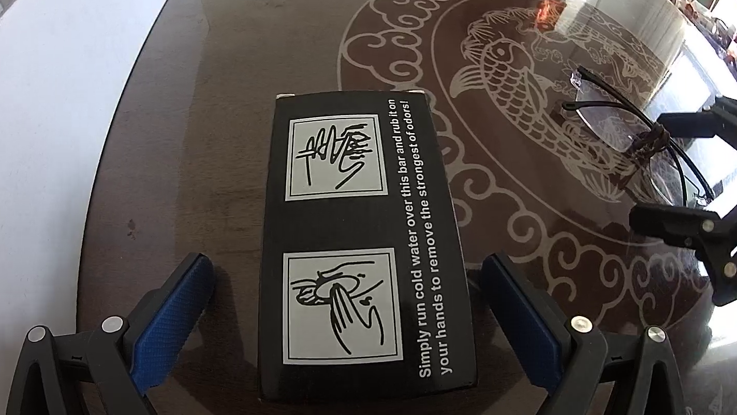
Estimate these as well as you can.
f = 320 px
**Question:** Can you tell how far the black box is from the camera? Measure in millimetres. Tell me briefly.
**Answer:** It's roughly 91 mm from the lens.

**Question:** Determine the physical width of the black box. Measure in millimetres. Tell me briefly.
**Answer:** Something like 59 mm.

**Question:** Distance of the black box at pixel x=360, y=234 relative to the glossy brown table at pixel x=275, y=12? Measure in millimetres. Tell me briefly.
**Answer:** ~174 mm

